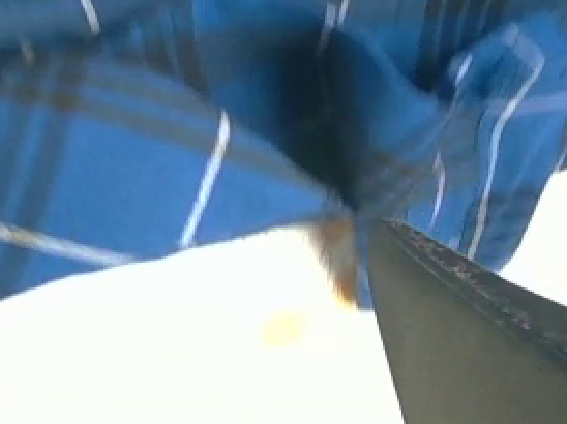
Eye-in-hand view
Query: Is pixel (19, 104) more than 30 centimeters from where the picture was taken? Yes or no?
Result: No
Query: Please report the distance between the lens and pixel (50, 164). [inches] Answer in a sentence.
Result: Pixel (50, 164) lies at roughly 9 inches from the camera.
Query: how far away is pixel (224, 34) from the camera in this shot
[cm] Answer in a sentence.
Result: Along the camera's viewing axis, pixel (224, 34) is 28 centimeters out.
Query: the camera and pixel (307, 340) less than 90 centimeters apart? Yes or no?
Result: Yes
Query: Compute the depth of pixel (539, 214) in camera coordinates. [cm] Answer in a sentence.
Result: The distance from the camera to pixel (539, 214) is 45 centimeters.
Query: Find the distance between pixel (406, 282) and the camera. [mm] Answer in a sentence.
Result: The depth of pixel (406, 282) is 134 millimeters.
